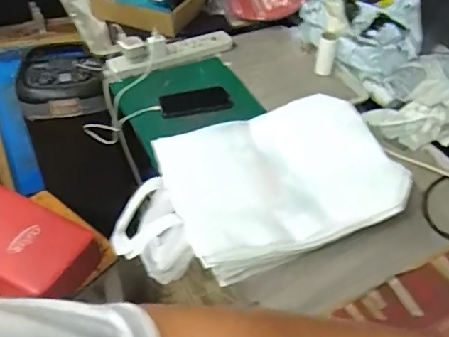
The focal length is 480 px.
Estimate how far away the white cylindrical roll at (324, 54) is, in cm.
120.6
